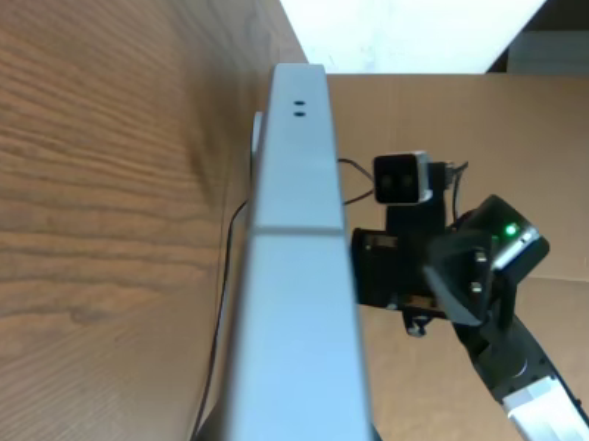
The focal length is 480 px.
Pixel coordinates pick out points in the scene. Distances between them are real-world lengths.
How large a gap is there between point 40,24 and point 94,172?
0.260ft

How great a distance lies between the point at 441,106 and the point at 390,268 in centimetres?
71.9

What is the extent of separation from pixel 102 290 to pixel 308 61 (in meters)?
0.788

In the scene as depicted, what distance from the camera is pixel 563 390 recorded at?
409 mm

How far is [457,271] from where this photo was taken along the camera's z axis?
316 mm

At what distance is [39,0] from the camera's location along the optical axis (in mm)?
203

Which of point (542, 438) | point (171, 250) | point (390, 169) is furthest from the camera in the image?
point (542, 438)

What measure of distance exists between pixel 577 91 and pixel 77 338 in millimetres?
1027

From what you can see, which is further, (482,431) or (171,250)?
(482,431)

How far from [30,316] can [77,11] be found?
0.485 feet

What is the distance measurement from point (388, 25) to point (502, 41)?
0.203 meters

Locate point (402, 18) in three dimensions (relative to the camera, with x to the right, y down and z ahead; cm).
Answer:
(15.7, -29.5, 69.4)

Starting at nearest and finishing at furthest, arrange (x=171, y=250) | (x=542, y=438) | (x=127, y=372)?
(x=127, y=372), (x=171, y=250), (x=542, y=438)

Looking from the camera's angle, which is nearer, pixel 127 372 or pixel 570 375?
pixel 127 372

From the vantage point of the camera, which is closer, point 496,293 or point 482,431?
point 496,293

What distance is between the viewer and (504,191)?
98.4cm

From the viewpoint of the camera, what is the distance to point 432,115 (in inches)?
39.89

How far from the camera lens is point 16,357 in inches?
8.14

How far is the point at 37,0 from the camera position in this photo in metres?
0.202

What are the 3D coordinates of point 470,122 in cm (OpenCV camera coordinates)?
(36.4, -20.3, 99.6)

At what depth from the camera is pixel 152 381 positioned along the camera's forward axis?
0.348 m

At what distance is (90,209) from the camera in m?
0.254

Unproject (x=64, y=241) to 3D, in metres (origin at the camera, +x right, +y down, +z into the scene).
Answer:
(-0.114, 0.011, 0.233)
